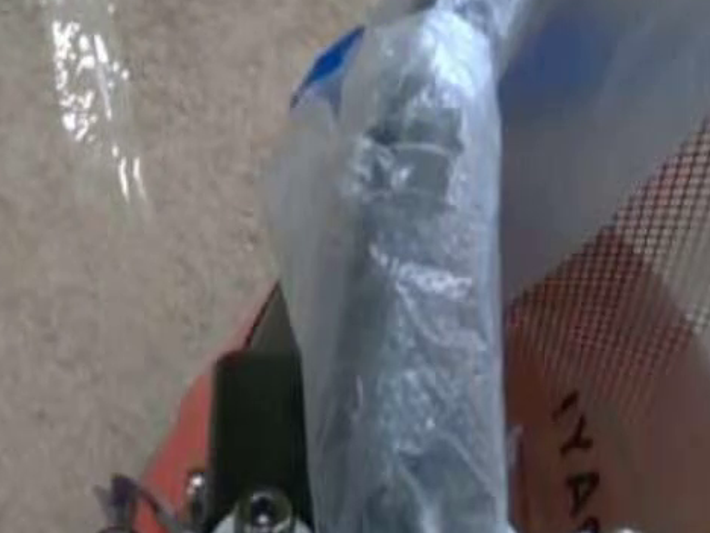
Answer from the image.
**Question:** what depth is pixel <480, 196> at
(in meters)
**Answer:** 0.102 m

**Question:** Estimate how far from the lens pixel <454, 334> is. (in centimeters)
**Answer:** 9.7 cm

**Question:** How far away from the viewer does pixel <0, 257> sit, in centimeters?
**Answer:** 37.6 cm

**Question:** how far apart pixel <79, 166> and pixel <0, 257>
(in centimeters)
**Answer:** 6.1 cm

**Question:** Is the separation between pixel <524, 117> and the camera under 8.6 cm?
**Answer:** No

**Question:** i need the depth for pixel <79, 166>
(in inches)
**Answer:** 16.2 in

